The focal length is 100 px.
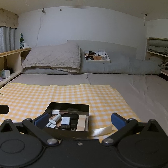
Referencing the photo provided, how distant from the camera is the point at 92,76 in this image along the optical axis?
105.0cm

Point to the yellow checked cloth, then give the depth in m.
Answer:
[27,98], 0.578 m

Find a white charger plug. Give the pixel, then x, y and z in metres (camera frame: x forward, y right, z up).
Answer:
(65, 121), at (0.364, -0.073, -0.151)

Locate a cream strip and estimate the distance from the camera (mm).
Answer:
(102, 130), 349 mm

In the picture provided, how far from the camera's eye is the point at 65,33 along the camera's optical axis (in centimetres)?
123.8

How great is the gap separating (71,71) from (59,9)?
1.005 meters

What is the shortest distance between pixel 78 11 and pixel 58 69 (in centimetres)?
92.0

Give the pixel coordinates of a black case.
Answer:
(71, 116)

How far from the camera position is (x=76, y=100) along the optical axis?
0.592m

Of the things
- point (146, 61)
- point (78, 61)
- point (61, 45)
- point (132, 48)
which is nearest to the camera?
point (78, 61)

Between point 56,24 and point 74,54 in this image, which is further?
point 56,24

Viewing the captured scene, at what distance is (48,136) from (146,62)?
1.556 m

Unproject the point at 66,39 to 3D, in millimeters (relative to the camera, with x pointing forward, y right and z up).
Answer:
(1275, -238, 639)

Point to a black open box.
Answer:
[88,108]

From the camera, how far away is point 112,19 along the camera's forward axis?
1185 millimetres

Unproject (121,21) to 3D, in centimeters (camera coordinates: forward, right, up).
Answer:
(119.4, 58.4, 98.0)

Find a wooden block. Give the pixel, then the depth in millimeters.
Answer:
(81, 122), 398 millimeters

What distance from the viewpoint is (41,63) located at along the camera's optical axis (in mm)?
989

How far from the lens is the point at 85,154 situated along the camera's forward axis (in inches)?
1.81

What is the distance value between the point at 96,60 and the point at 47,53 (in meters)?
0.582

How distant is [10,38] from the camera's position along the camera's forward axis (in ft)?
3.402

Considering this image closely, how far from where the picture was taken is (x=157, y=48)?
3.657 ft

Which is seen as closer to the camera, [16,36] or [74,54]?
[74,54]
